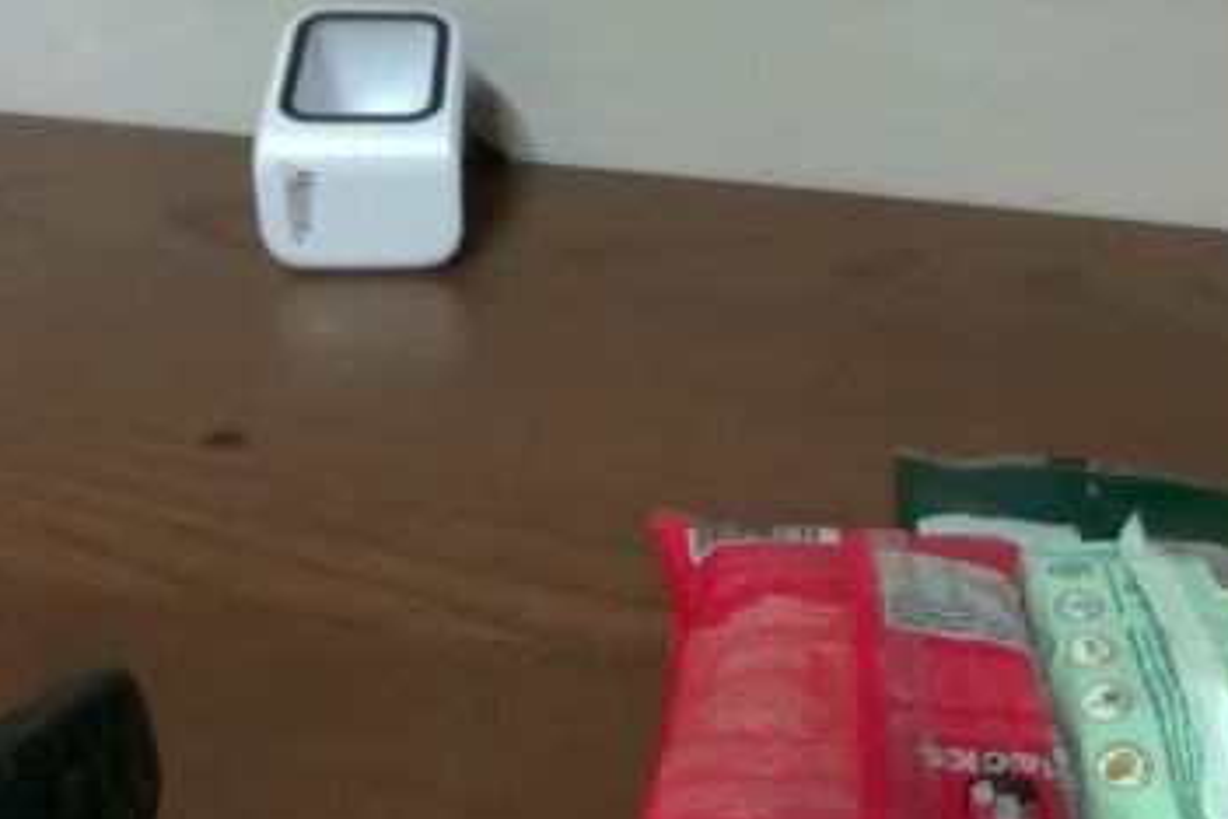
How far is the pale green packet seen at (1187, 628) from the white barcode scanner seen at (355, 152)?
Just about 36.6 centimetres.
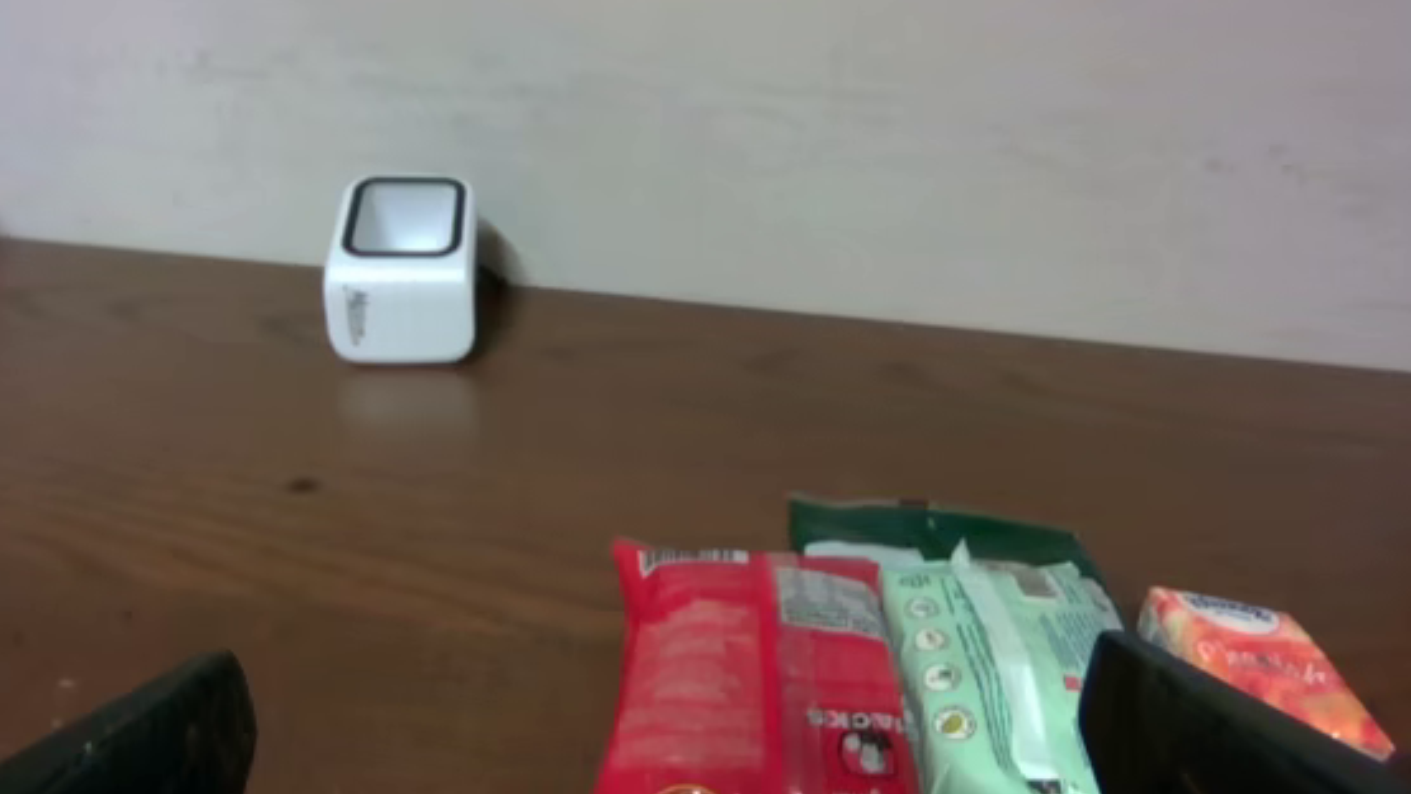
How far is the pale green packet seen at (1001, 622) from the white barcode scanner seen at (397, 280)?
Just about 36.5 centimetres.
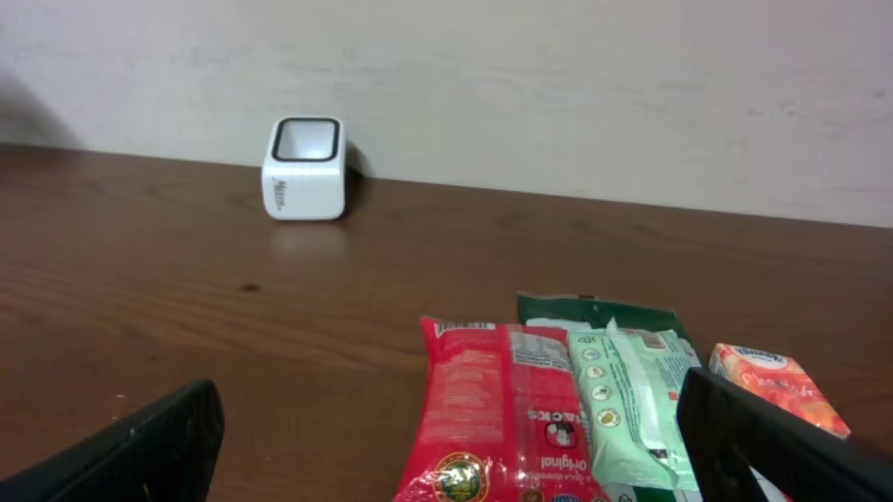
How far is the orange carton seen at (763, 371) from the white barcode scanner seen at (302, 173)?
Just about 43.5 centimetres.
